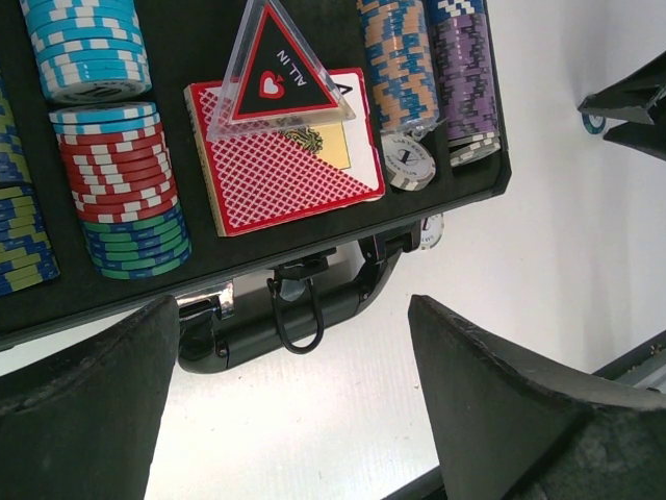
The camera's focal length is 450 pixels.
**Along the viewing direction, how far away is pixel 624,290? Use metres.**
0.512 metres, roughly.

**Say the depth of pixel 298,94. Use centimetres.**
Approximately 19.5 centimetres.

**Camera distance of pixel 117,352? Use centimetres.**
The depth is 9.4 centimetres.

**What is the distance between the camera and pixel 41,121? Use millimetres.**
Depth: 156 millimetres.

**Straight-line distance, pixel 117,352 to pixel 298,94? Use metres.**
Close to 0.140 metres.

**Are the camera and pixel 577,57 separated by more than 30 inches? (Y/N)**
N

